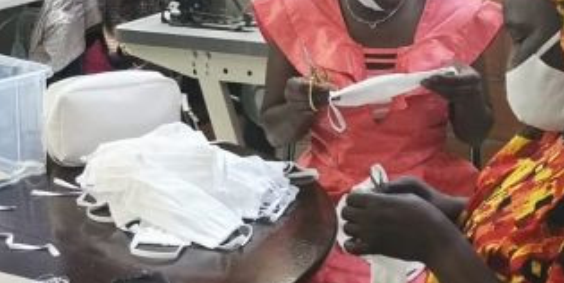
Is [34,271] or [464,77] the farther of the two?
[464,77]

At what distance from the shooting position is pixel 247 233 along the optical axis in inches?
72.5

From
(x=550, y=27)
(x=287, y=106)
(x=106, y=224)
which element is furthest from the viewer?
(x=287, y=106)

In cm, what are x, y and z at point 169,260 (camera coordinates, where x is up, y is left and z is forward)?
(-17, 16, 175)

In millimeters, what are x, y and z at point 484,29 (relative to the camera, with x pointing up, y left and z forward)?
(237, -428, 2451)

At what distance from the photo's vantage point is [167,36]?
3.22 m

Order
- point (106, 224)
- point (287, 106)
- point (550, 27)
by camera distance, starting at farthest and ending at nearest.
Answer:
point (287, 106) → point (106, 224) → point (550, 27)

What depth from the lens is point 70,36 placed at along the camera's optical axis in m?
3.97

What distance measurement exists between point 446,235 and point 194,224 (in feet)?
1.52

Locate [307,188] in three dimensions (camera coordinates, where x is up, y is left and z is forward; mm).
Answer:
(-82, -44, 2042)

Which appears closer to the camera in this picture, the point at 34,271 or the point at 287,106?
the point at 34,271

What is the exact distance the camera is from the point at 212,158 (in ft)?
6.29

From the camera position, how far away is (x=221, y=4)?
3237 millimetres

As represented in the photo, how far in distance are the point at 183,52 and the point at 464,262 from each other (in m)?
1.86

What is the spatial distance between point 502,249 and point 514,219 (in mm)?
51

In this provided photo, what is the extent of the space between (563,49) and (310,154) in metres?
1.09

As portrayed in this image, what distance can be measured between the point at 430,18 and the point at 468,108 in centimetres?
25

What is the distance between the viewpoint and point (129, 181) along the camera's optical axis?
190 centimetres

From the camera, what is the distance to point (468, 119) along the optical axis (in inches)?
91.5

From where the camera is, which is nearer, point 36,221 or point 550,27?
point 550,27

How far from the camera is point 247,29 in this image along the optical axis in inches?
124

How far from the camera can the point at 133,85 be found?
2162 mm

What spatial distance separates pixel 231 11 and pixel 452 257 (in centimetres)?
183
